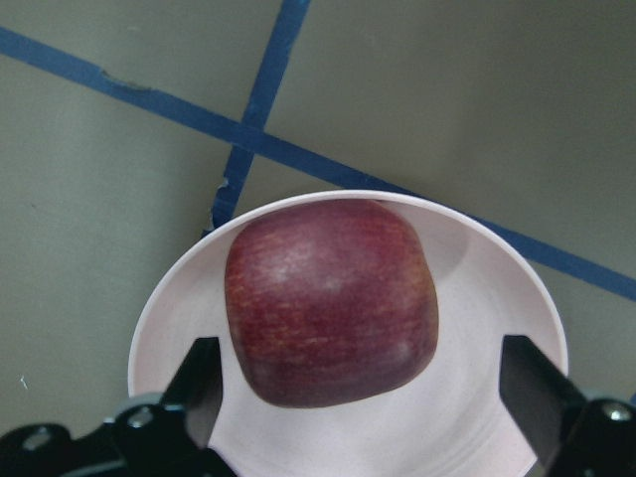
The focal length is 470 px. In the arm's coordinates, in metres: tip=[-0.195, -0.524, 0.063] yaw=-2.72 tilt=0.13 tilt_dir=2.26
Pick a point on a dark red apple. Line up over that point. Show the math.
Dark red apple: at (332, 300)
Where the gripper would land: (359, 349)
Gap right in the picture ~ -0.009 m
Gap up in the picture ~ 0.026 m
Picture right, in the arm's axes = (cos(yaw), sin(yaw)) = (cos(-2.72), sin(-2.72)) = (-0.912, -0.409)
Picture up, in the arm's axes = (-sin(yaw), cos(yaw)) = (0.409, -0.912)
Move = gap right * picture right + gap up * picture up = -0.009 * (-0.912, -0.409) + 0.026 * (0.409, -0.912) = (0.019, -0.020) m
Goal = tip + move = (-0.195, -0.524) + (0.019, -0.020) = (-0.176, -0.544) m
Distance to move = sqrt(0.019**2 + (-0.020)**2) = 0.028 m
Already lined up (within 0.02 m)? 0.028 >= 0.02, so no
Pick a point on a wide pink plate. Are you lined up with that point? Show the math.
Wide pink plate: at (444, 424)
Where the gripper would land: (359, 349)
Gap right in the picture ~ 0.049 m
Gap up in the picture ~ -0.084 m
Picture right, in the arm's axes = (cos(yaw), sin(yaw)) = (cos(-2.72), sin(-2.72)) = (-0.912, -0.409)
Picture up, in the arm's axes = (-sin(yaw), cos(yaw)) = (0.409, -0.912)
Move = gap right * picture right + gap up * picture up = 0.049 * (-0.912, -0.409) + (-0.084) * (0.409, -0.912) = (-0.079, 0.057) m
Goal = tip + move = (-0.195, -0.524) + (-0.079, 0.057) = (-0.274, -0.467) m
Distance to move = sqrt((-0.079)**2 + 0.057**2) = 0.097 m
Lined up (within 0.02 m)? 0.097 >= 0.02, so no
